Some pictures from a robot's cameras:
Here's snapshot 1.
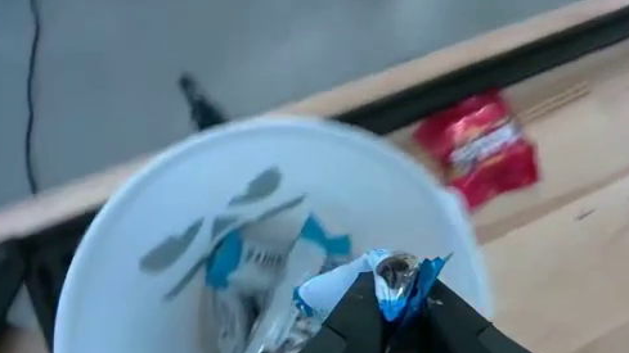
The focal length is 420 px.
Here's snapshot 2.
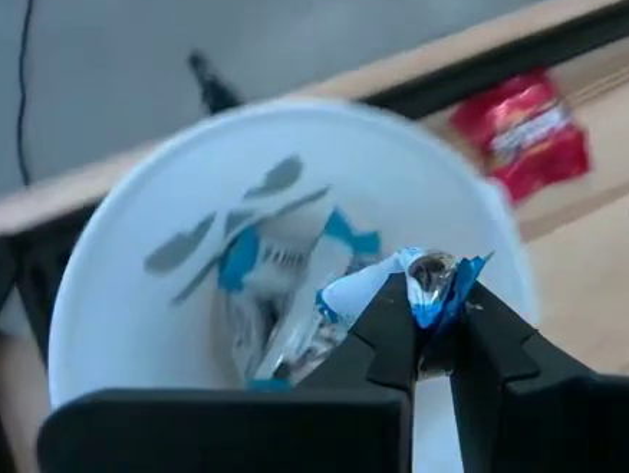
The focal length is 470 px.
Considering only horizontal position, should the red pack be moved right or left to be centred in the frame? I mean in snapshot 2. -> left
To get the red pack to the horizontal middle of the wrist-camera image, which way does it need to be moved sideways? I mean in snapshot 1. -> left
